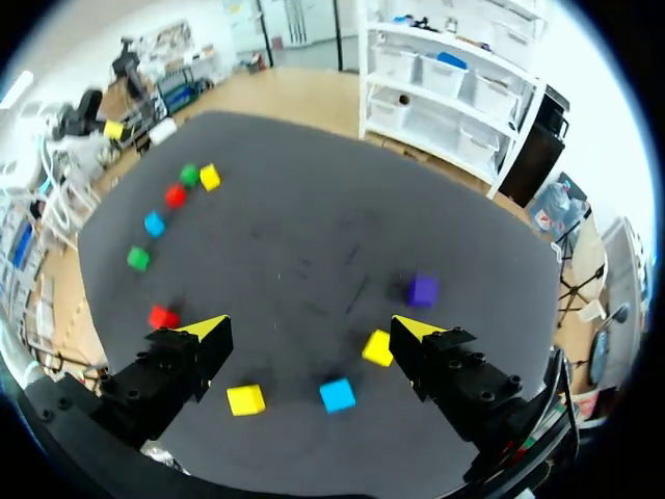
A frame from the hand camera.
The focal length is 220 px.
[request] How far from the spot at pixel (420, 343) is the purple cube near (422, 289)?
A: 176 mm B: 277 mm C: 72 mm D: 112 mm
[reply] A: 176 mm
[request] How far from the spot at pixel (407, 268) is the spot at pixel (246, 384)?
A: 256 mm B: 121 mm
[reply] A: 256 mm
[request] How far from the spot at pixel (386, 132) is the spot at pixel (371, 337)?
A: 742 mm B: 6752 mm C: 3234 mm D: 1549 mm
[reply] D: 1549 mm
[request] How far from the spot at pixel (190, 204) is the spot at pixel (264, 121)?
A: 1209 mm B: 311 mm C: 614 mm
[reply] B: 311 mm
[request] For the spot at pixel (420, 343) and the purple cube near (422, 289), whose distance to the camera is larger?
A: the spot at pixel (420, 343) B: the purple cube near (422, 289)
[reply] B: the purple cube near (422, 289)
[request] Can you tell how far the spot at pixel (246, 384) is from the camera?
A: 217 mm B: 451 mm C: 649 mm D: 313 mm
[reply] A: 217 mm
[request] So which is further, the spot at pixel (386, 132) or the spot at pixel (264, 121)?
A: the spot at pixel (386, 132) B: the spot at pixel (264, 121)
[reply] A: the spot at pixel (386, 132)
